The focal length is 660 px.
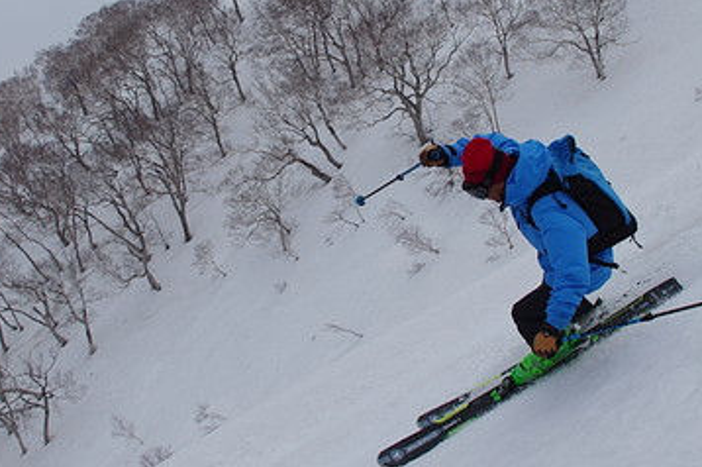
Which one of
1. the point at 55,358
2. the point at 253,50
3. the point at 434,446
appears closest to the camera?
the point at 434,446

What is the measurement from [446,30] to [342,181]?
43.2 ft

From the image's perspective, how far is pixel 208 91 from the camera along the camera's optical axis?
54.4 meters

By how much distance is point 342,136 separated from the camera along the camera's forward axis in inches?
1736

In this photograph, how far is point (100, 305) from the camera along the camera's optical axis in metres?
45.9

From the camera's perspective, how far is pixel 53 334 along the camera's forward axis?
44064 mm

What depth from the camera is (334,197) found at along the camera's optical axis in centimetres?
3968

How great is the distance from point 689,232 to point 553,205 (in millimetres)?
2637

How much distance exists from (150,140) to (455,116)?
20677mm

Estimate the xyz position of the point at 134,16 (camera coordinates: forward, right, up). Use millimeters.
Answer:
(54590, -18512, 18543)

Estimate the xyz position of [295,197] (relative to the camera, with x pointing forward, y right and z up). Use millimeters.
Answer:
(41860, -3557, 2418)

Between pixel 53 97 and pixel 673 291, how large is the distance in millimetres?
59093

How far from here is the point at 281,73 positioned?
4799 cm

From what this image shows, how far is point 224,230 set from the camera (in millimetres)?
43728

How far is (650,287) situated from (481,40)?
38285mm

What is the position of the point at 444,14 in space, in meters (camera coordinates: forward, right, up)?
(45.18, 6.51, 15.40)

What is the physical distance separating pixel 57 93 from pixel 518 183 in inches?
2301

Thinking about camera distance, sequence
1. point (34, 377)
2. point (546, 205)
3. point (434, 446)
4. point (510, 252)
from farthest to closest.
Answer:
point (34, 377) → point (510, 252) → point (434, 446) → point (546, 205)

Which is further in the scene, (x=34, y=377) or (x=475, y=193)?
(x=34, y=377)

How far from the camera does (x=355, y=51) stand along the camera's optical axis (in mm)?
47403

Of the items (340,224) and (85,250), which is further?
(85,250)

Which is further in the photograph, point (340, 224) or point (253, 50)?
point (253, 50)

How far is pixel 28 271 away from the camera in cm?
5202
